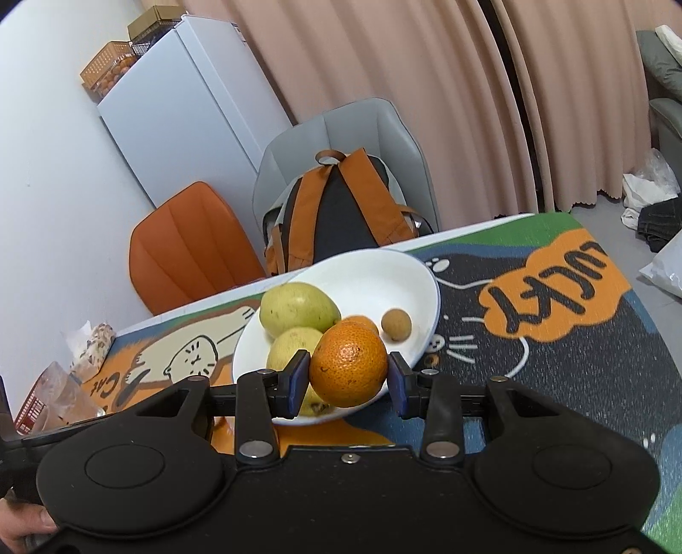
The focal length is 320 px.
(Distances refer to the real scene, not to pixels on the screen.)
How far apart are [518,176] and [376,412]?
1.44 metres

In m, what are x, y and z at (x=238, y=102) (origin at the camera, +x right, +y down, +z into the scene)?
(-0.363, -0.582, 0.876)

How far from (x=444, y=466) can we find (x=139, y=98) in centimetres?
127.8

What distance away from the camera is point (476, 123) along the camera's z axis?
1.20 meters

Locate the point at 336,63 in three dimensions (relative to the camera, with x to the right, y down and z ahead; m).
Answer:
(-0.058, -0.919, 1.116)

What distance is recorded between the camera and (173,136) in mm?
907

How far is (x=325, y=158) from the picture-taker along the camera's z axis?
65.6 cm

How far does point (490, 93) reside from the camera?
3.502ft

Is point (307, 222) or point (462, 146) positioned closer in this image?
point (307, 222)

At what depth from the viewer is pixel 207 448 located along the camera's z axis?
53mm

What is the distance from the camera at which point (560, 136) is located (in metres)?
1.10

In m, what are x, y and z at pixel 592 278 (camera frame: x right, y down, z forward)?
(0.220, -0.002, 0.228)

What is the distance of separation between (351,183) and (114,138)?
40.32 inches

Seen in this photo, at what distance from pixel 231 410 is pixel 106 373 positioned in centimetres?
65.0

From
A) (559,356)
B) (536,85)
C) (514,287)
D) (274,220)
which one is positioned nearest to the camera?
(559,356)

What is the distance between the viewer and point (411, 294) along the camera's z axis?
0.29 meters

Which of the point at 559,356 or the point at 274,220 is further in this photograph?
the point at 274,220

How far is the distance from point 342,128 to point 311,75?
0.70 m

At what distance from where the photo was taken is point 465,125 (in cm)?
119.8

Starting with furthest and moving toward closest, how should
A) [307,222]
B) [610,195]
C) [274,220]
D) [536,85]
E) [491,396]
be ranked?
[610,195]
[536,85]
[274,220]
[307,222]
[491,396]

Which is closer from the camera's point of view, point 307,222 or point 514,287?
point 514,287

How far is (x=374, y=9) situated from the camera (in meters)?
0.92

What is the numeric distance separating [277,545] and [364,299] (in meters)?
0.30
